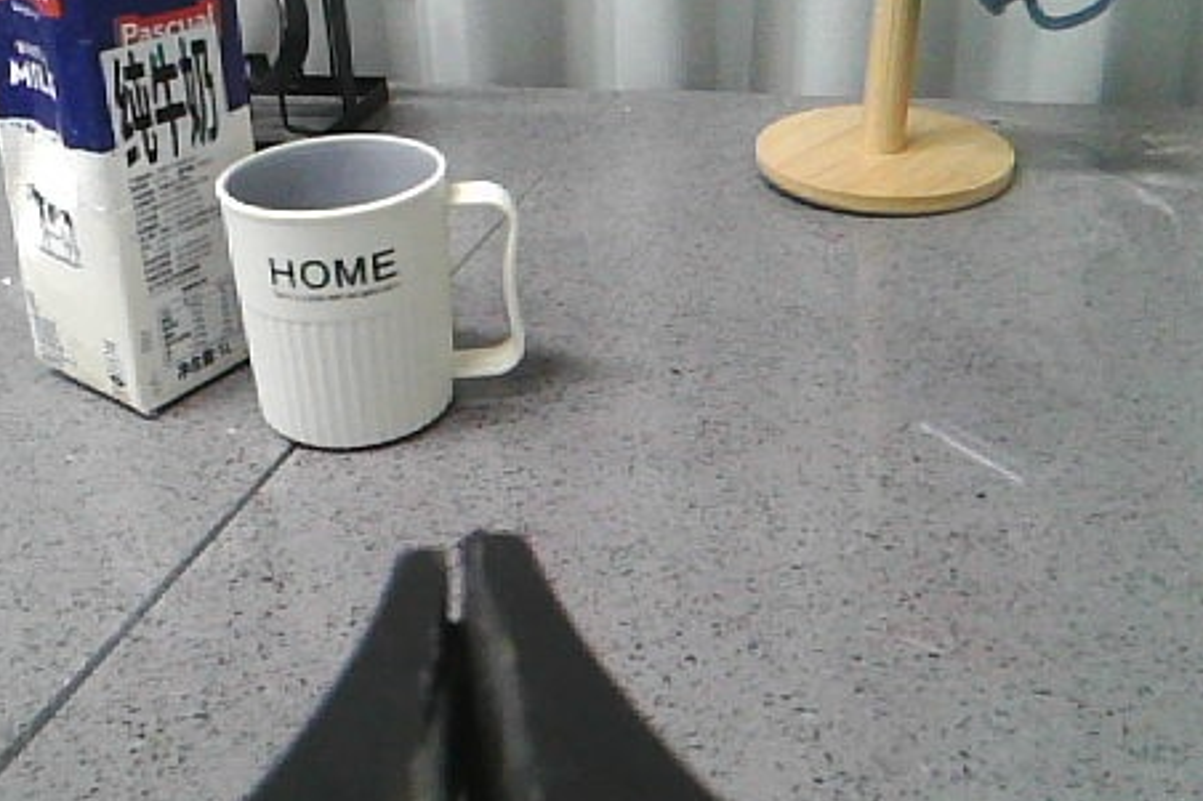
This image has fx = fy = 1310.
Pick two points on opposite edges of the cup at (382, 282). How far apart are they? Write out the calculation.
True size ≈ 11.7 cm
Opposite edges: (353, 133), (412, 433)
Size in the image = sqrt((412 - 353)^2 + (433 - 133)^2) = 306 px
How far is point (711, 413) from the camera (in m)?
0.48
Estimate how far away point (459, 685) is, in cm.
9.1
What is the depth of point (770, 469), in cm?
45.0
